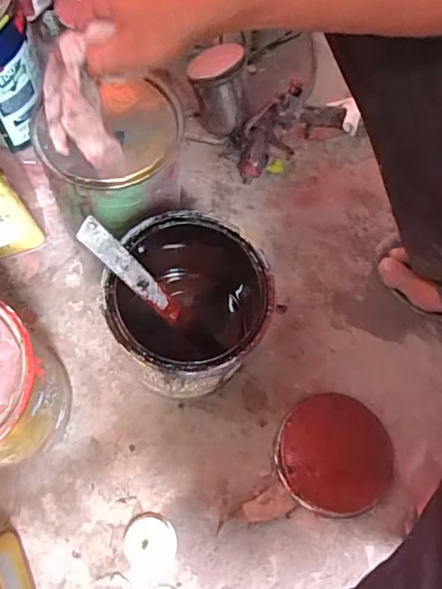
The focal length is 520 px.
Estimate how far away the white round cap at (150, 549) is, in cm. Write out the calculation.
Endpoints: (149, 511), (149, 579)
True span ≈ 8.1 cm
Apparent span = 579 − 511 = 68 px
Depth = focal length × true span / apparent span = 520 × 8.1 / 68 = 61.9 cm
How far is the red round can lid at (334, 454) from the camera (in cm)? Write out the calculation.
Endpoints: (333, 391), (333, 517)
True span ≈ 15.6 cm
Apparent span = 517 − 391 = 126 px
Depth = focal length × true span / apparent span = 520 × 15.6 / 126 = 64.4 cm
